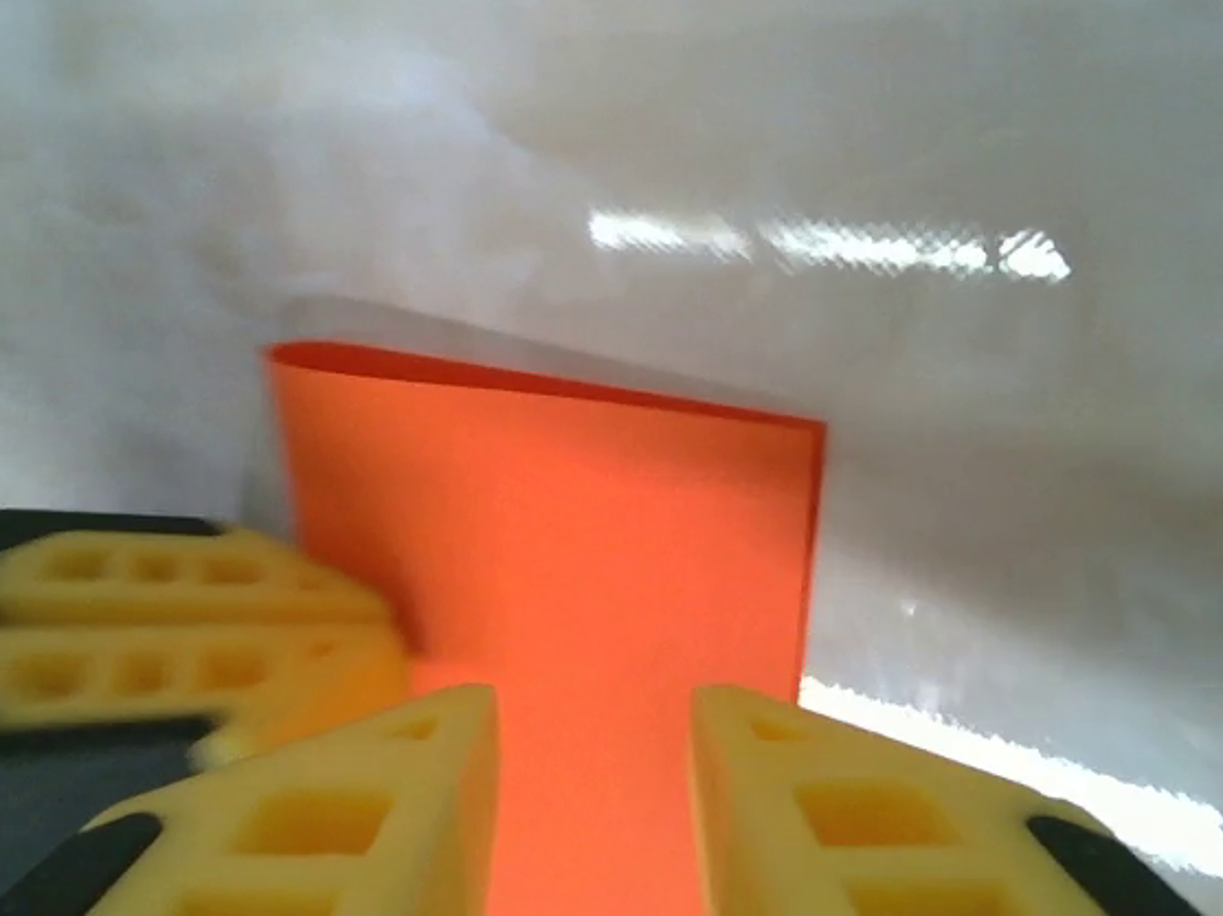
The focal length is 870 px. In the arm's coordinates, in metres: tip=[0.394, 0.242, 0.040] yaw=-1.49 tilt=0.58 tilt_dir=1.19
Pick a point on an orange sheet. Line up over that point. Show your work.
Orange sheet: at (582, 548)
Spot straight below the gripper: (715, 609)
Error right in the image ≈ -0.021 m
Error up in the image ≈ 0.006 m
Image right, in the arm's axes = (cos(yaw), sin(yaw)) = (cos(-1.49), sin(-1.49)) = (0.081, -0.997)
Image up, in the arm's axes = (-sin(yaw), cos(yaw)) = (0.997, 0.081)
Move = error right × image right + error up × image up = -0.021 × (0.081, -0.997) + 0.006 × (0.997, 0.081) = (0.004, 0.021) m
New position = tip + move = (0.394, 0.242) + (0.004, 0.021) = (0.398, 0.263) m
Length of the move = √(0.004² + 0.021²) = 0.021 m
Lined up already (within 0.02 m)? 0.021 ≥ 0.02, so no
